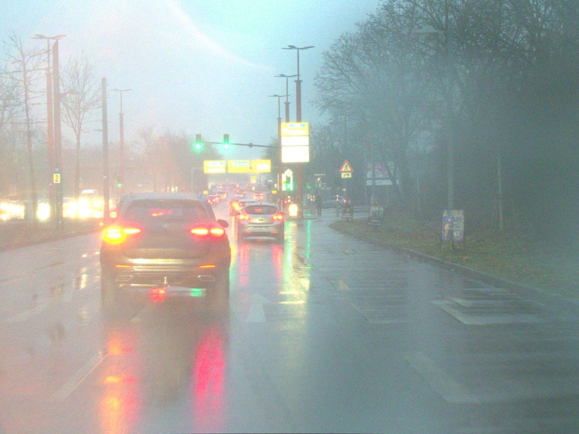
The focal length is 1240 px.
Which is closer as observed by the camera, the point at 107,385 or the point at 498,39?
the point at 107,385

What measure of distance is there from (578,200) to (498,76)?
26.3 ft

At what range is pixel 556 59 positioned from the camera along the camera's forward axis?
4259cm

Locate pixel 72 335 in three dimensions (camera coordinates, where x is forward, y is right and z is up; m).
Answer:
(16.49, -2.89, -1.57)

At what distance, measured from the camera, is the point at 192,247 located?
17.0 meters

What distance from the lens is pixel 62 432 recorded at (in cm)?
804

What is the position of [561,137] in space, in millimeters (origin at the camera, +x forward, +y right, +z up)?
(44240, 9679, 2820)

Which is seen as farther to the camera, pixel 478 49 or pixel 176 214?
pixel 478 49

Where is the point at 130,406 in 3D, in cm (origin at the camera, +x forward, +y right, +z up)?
(1678, -215, -256)

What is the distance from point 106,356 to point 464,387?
7.68 meters

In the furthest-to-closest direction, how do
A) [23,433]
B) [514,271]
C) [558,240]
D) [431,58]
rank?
[431,58] > [558,240] > [514,271] > [23,433]

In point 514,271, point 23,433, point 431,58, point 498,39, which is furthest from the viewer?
point 431,58

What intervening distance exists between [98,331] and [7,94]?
24.5 metres

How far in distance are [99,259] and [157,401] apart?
208 centimetres

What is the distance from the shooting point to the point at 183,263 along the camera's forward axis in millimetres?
16927

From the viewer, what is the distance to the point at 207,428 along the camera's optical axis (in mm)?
16765

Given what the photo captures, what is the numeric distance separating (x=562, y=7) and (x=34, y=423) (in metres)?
38.7

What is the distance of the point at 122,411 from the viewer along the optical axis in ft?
54.7

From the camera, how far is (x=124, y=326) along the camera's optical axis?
16.8 metres

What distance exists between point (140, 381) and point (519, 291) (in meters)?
7.61

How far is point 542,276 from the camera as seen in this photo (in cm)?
2295

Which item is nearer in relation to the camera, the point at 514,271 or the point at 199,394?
the point at 199,394

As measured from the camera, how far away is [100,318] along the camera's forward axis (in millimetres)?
16763
